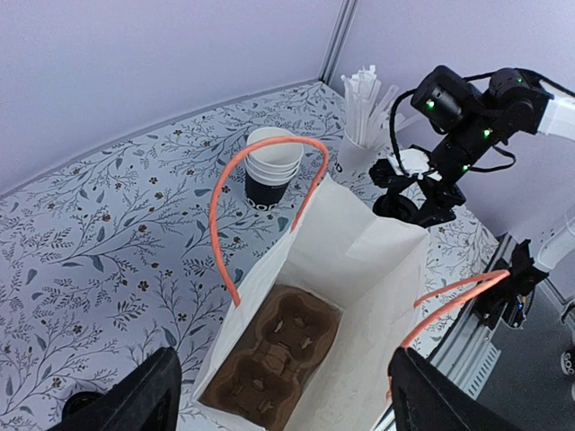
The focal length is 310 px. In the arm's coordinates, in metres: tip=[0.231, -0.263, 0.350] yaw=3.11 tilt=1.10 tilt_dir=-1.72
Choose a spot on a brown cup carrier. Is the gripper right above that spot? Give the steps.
Brown cup carrier: at (256, 386)
Where the gripper would land: (230, 395)
Offset right in the picture ≈ 0.036 m
Offset up in the picture ≈ 0.016 m
Picture right, in the arm's axes = (cos(yaw), sin(yaw)) = (cos(3.11), sin(3.11)) = (-1.000, 0.032)
Picture up, in the arm's axes = (-sin(yaw), cos(yaw)) = (-0.032, -1.000)
Move = offset right × picture right + offset up × picture up = 0.036 × (-1.000, 0.032) + 0.016 × (-0.032, -1.000) = (-0.037, -0.015) m
Goal = tip + move = (0.231, -0.263) + (-0.037, -0.015) = (0.194, -0.278) m
Length of the move = √((-0.037)² + (-0.015)²) = 0.040 m
Lined up (within 0.02 m)? 0.040 ≥ 0.02, so no
